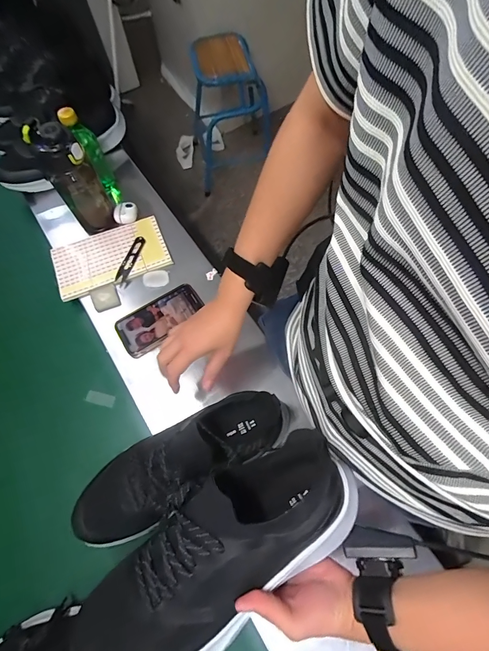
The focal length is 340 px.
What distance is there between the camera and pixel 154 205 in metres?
0.744

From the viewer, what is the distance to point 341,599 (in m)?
0.321

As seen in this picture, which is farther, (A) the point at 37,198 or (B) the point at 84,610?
(A) the point at 37,198

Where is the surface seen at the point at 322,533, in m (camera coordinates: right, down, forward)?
(0.077, 0.206, 0.337)

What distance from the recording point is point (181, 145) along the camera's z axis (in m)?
1.773

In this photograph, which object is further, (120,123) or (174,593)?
(120,123)

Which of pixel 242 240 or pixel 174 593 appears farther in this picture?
pixel 242 240

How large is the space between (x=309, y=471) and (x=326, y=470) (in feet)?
0.162

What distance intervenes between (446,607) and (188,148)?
194.1 cm

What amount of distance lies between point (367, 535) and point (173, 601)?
200mm

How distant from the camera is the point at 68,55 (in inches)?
31.65

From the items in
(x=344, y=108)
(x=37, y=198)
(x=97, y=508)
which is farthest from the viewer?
(x=37, y=198)

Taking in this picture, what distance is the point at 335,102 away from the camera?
0.961 ft

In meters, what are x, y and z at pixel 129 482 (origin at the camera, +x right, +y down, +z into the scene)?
(-0.145, 0.199, 0.433)

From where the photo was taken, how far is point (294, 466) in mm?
374

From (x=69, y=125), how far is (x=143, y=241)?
0.237 m

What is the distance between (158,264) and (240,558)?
0.502m

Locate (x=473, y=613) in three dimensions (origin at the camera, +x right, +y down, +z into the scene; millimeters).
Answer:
(179, 226, 267)

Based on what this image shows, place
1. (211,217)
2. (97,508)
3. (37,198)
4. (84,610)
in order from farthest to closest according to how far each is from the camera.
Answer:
(211,217)
(37,198)
(97,508)
(84,610)

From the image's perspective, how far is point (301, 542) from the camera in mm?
325

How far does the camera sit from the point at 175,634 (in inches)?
12.03

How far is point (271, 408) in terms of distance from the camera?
50.1cm

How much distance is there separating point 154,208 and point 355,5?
571mm
